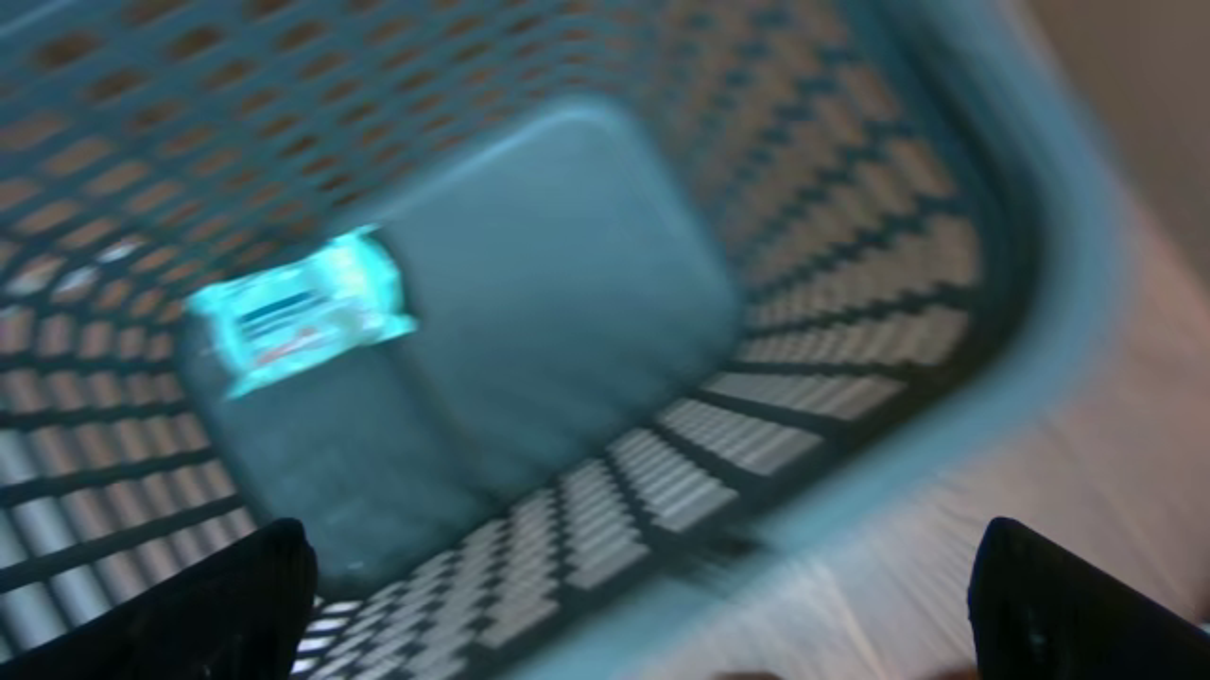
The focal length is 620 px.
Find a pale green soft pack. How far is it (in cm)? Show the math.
Pixel: (312, 308)
Edges: (214, 345), (397, 275)
Size in the image = sqrt((397 - 214)^2 + (345 - 275)^2) = 196 px
Physical size ≈ 12.9 cm
Depth = focal length * physical size / size in the image = 620 * 12.9 / 196 = 40.8 cm
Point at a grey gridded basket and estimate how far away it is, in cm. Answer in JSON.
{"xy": [738, 208], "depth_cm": 39.3}
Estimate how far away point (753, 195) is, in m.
0.37
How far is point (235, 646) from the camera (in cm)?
7.7
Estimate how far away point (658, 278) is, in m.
0.43
